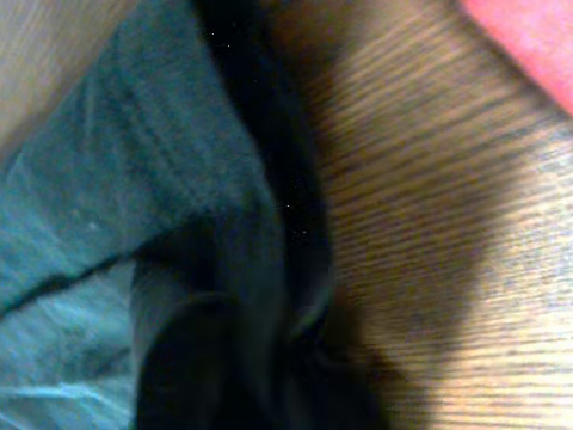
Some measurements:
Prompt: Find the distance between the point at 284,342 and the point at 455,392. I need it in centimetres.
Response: Just about 4.6 cm.

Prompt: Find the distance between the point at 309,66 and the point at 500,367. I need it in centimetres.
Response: Just about 7.6 cm.

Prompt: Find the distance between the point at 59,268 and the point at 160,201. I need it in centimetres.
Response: Just about 7.6 cm.

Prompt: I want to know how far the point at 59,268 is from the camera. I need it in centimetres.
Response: The camera is 14.5 cm from the point at 59,268.

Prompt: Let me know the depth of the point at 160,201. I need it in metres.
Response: Its depth is about 0.100 m.

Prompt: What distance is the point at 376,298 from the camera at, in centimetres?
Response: Approximately 9.6 cm.

